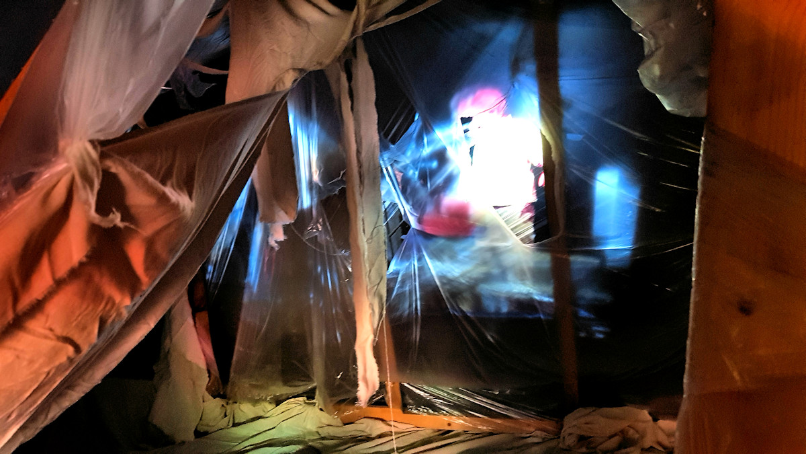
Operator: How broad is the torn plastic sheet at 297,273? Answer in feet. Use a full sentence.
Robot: The real width of the torn plastic sheet at 297,273 is roughly 2.0 ft.
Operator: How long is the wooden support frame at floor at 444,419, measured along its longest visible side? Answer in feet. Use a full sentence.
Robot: The longest measurement of the wooden support frame at floor at 444,419 is around 3.5 ft.
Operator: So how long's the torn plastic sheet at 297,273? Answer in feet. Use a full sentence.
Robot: The real-world length of the torn plastic sheet at 297,273 comes to approximately 4.8 ft.
